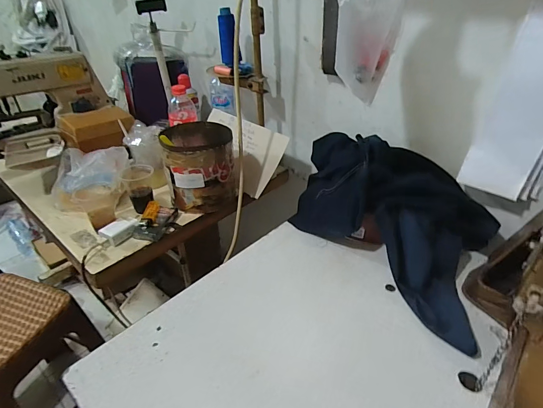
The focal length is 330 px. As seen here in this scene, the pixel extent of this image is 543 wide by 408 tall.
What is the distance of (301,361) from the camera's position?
0.438m

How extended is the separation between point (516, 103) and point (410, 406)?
468 millimetres

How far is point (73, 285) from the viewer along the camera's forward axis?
4.842ft

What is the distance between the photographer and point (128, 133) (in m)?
0.794

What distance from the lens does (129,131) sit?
79.5cm

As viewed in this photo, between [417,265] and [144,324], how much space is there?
0.411m

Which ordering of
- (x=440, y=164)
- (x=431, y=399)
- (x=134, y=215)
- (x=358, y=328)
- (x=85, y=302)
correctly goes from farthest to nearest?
(x=85, y=302) > (x=134, y=215) > (x=440, y=164) > (x=358, y=328) > (x=431, y=399)

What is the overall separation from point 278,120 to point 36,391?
114.0 cm

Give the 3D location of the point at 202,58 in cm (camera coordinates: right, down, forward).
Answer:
(-20.4, -42.9, 98.4)

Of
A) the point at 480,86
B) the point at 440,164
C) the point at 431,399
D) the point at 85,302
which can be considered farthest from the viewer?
the point at 85,302

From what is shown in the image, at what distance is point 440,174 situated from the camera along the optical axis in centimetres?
62.4

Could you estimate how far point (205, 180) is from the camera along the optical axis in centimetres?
68.8

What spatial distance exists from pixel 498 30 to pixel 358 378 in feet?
1.771

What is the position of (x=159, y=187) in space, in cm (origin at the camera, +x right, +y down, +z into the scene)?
(-27.4, -4.0, 82.1)

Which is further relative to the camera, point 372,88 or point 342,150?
point 342,150

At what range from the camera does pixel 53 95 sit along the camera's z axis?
88.4cm

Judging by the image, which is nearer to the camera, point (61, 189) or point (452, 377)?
point (452, 377)

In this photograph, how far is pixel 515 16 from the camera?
481 mm

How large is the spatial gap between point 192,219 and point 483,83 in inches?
23.14

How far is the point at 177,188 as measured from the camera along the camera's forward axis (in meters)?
0.718

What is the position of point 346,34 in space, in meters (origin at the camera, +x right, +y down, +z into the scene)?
(0.097, -0.221, 0.435)

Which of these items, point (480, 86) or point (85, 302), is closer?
point (480, 86)

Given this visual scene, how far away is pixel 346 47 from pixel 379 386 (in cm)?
43.8
